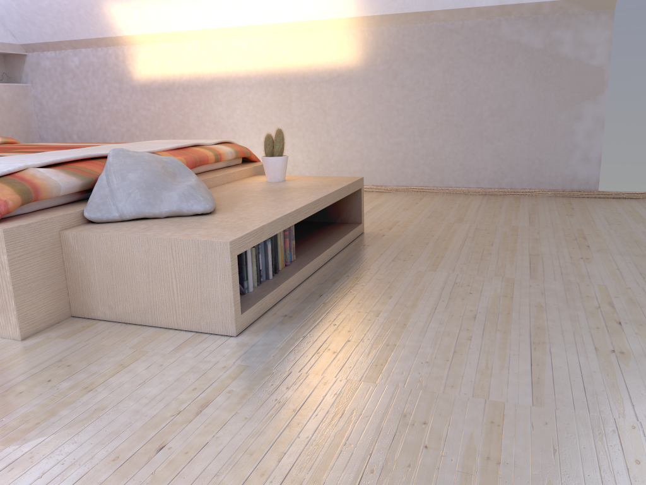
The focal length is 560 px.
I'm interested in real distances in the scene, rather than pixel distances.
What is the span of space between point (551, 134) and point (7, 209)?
3.46 metres

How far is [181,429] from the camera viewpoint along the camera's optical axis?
125 centimetres

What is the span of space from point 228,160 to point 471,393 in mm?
2196

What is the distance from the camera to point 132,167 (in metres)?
2.15

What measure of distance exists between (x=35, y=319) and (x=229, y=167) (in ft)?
5.18

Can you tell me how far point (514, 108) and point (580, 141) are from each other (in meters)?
0.51

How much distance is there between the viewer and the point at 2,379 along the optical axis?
4.94 feet

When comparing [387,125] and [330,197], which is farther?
[387,125]

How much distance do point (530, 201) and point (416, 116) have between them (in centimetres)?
106

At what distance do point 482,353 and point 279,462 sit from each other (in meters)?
0.72

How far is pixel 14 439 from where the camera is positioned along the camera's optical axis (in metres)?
1.23

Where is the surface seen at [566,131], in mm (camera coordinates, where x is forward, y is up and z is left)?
(3905, 777, -1697)

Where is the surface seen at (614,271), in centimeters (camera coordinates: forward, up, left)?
(228, -12, -119)

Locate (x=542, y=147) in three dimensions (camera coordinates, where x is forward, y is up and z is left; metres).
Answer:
(3.98, 0.68, -1.56)

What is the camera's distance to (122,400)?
1.38 m

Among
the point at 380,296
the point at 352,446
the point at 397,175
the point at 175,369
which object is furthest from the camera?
the point at 397,175

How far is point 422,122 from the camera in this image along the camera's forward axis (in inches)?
166

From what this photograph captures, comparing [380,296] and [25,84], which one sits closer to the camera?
[380,296]

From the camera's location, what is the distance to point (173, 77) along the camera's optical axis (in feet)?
15.9

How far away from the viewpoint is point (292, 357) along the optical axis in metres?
1.59

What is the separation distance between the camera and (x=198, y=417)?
1.30 m

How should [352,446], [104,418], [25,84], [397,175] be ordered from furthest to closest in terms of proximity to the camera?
1. [25,84]
2. [397,175]
3. [104,418]
4. [352,446]

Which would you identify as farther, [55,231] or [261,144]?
[261,144]
